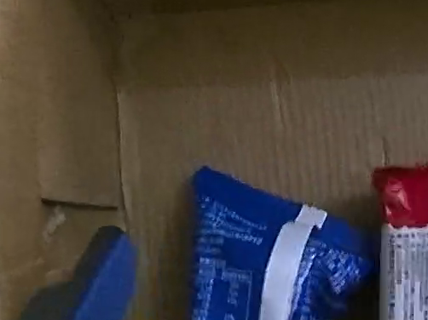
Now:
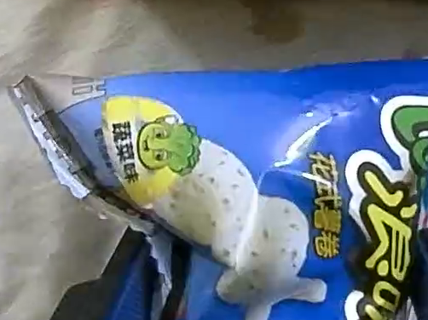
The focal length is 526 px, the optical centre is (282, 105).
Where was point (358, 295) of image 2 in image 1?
out of view
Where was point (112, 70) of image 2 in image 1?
out of view
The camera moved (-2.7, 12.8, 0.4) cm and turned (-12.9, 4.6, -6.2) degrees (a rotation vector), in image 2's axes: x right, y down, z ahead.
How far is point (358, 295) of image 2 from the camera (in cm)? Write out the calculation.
In image 1: out of view, so can't triangulate
Estimated depth ≈ 9.4 cm
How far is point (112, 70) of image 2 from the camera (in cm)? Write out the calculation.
In image 1: out of view, so can't triangulate
Estimated depth ≈ 17.1 cm
